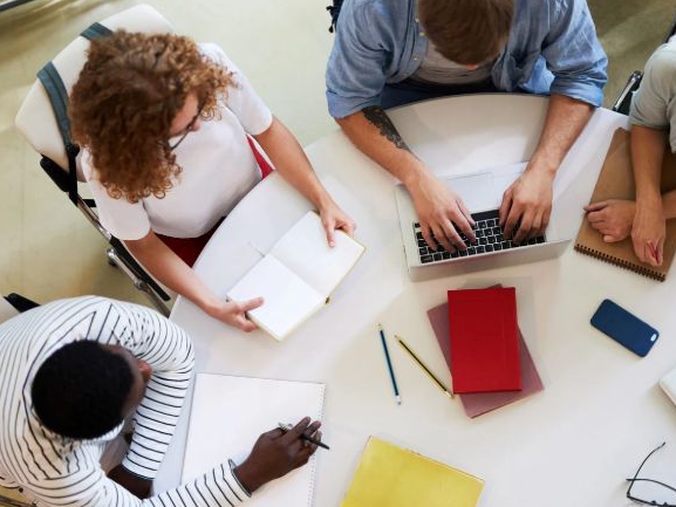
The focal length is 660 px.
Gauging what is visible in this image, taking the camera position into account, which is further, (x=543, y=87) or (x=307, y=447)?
(x=543, y=87)

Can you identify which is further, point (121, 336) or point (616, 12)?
point (616, 12)

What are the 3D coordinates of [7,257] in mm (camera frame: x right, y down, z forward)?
(-1180, 12, 2415)

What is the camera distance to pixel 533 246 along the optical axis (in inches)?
49.8

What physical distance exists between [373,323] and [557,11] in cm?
76

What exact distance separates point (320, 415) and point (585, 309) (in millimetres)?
567

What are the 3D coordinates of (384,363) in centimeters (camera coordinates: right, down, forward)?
(9, 22, 131)

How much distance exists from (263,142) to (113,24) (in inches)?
17.5

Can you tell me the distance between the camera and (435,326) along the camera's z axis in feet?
4.32

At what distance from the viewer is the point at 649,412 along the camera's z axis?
122cm

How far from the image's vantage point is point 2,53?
2768 mm

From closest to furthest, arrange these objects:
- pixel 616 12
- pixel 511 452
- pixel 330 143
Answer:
pixel 511 452
pixel 330 143
pixel 616 12

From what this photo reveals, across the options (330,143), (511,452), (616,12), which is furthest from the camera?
(616,12)

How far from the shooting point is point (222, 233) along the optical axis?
143 cm

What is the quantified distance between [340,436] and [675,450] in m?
0.62

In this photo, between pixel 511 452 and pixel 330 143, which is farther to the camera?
pixel 330 143

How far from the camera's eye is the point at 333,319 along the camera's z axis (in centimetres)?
135

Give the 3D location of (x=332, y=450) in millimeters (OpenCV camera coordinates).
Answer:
(-10, 375, 1262)

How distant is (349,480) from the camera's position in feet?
4.07

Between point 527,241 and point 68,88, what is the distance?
107 cm

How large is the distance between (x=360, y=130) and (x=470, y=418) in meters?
0.66

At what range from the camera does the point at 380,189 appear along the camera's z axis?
145 centimetres

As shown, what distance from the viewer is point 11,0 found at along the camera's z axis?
281 centimetres
